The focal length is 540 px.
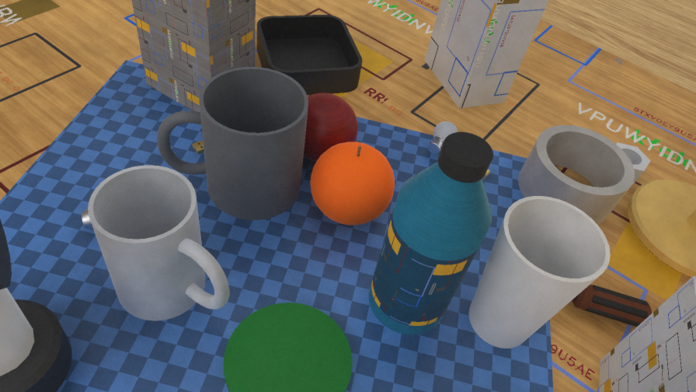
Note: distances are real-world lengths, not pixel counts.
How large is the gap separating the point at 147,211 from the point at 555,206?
0.976ft

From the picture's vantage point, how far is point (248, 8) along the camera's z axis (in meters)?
0.507

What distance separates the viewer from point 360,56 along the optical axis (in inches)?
24.20

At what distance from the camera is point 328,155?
0.456 metres

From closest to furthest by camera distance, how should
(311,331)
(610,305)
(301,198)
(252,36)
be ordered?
(311,331), (610,305), (301,198), (252,36)

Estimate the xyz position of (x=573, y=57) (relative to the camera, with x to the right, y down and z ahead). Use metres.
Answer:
(0.309, -0.189, 0.737)

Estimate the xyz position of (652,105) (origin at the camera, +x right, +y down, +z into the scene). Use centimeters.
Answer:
(38.7, -11.5, 68.5)

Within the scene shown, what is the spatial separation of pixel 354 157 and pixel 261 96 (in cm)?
10.4

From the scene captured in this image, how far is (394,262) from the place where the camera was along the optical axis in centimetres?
37.2

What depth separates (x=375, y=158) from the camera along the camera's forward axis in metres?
0.453

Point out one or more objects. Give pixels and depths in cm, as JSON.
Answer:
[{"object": "bottle", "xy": [433, 236], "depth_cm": 33.4}, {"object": "tray", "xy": [311, 51], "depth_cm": 65.9}, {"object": "cup", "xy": [527, 288], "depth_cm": 35.3}, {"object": "screwdriver", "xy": [613, 305], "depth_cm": 44.1}]

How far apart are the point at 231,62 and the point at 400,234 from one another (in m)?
0.275

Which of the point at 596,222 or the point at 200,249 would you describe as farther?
the point at 596,222

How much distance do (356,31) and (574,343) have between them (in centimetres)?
46.4

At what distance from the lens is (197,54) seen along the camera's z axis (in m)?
0.500

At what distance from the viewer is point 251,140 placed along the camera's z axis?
0.405m

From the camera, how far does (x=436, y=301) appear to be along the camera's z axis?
38.7 cm

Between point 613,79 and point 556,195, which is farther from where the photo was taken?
point 613,79
